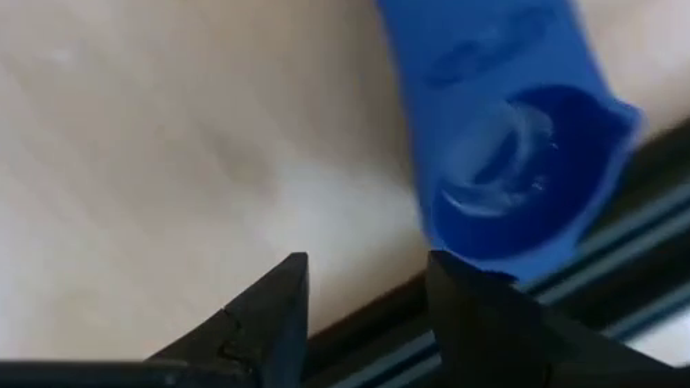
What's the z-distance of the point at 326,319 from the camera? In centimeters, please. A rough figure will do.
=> 15 centimeters
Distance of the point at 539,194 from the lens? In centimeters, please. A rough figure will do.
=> 12 centimeters
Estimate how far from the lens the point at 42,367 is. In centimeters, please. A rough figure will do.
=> 4 centimeters
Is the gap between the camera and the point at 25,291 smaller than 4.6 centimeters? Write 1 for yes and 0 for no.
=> 0
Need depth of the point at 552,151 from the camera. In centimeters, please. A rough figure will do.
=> 12 centimeters
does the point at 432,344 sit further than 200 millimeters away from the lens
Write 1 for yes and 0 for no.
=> 0
